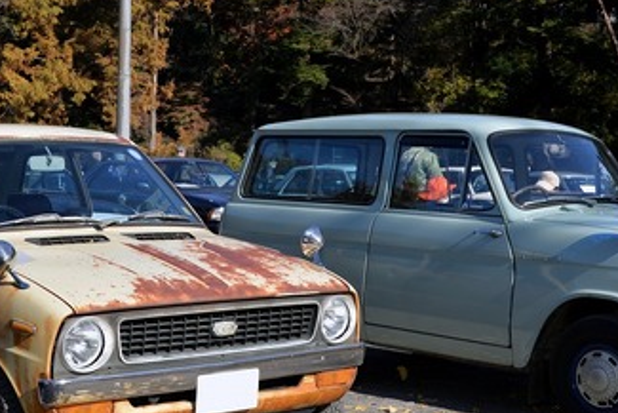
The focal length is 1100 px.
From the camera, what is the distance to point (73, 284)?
470 cm

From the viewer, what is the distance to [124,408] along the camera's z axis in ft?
15.2

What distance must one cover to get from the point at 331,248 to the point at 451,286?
1.05 m

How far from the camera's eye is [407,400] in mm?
7617

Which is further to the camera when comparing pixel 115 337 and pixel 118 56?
pixel 118 56

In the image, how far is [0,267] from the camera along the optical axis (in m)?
4.74

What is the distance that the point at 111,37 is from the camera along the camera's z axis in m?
50.0

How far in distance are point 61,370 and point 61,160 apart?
185 cm

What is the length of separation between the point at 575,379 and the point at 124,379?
3134 millimetres

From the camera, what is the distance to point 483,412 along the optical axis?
287 inches

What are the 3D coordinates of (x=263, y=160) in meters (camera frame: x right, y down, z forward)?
(-0.36, -0.36, 8.64)

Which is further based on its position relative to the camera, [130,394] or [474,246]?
[474,246]

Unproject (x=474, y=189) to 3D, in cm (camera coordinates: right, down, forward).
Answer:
(109, -11, 723)

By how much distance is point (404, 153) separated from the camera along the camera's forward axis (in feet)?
25.2

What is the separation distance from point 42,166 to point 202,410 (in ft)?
6.38

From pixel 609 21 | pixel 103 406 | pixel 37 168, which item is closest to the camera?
pixel 103 406

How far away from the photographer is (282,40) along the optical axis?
50.1 m

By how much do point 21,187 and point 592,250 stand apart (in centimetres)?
330

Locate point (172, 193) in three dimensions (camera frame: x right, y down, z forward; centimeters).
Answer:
(-79, -8, 634)

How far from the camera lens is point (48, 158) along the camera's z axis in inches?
238

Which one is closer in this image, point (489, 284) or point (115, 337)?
point (115, 337)

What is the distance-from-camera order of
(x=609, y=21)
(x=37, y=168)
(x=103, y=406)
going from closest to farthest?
(x=103, y=406) → (x=37, y=168) → (x=609, y=21)

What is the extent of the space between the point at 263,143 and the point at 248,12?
4479 cm
